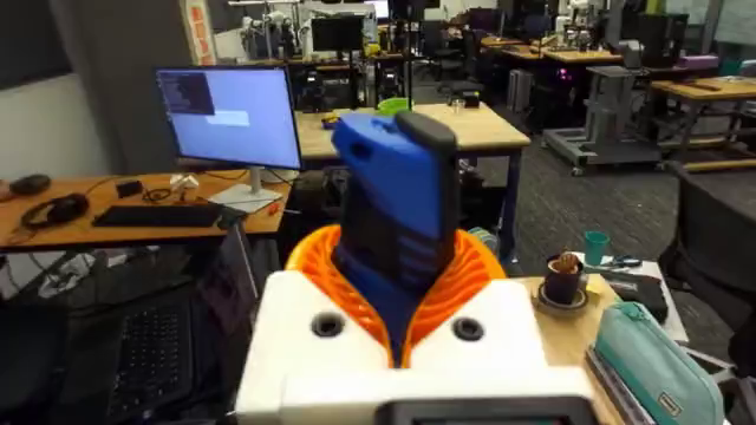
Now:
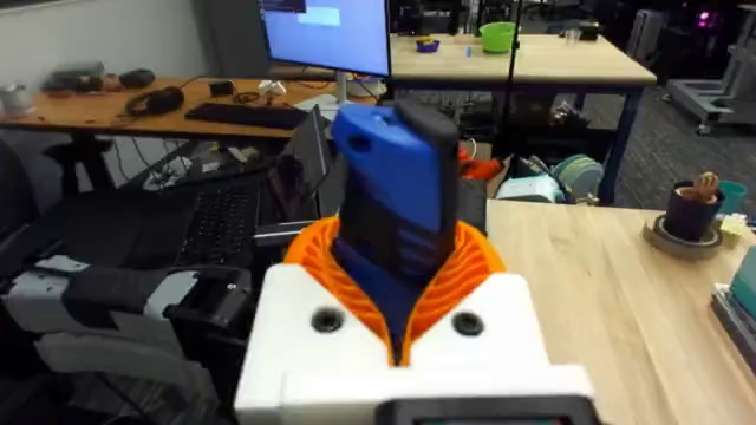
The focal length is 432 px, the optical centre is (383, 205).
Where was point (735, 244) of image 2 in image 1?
[598, 302]
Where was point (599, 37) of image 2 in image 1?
[480, 103]
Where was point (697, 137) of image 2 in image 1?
[573, 178]
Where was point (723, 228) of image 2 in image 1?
[588, 288]
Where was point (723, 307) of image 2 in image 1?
[593, 361]
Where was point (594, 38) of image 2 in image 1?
[477, 105]
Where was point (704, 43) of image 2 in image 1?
[567, 93]
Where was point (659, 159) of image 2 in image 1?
[546, 202]
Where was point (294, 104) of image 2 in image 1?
[209, 197]
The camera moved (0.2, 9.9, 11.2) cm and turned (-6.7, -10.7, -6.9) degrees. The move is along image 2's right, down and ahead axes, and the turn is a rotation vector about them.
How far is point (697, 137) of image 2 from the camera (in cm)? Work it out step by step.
Match in image 1: (573, 178)
Lens distortion: small
With the camera's turn undone = (573, 178) rotated by (6.7, 10.7, 6.9) degrees = (688, 152)
Disparity in y = 152 - 137 = 15 px
Pixels from centre = 152 - 205 = -53 px
Depth = (focal length · move down - pixels from centre · move ahead) / disparity = (432 · 9.9 - (-53) · 11.2) / 15 = (4276.8 - (-593.6)) / 15 = 4870.4 / 15 = 324.7 cm
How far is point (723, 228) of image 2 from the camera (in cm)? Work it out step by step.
Match in image 1: (588, 288)
Lens distortion: small
With the camera's turn undone = (588, 288) rotated by (6.7, 10.7, 6.9) degrees = (682, 274)
Disparity in y = 274 - 228 = 46 px
Pixels from centre = 274 - 205 = 69 px
Depth = (focal length · move down - pixels from centre · move ahead) / disparity = (432 · 9.9 - 69 · 11.2) / 46 = (4276.8 - 772.8) / 46 = 3504 / 46 = 76.2 cm
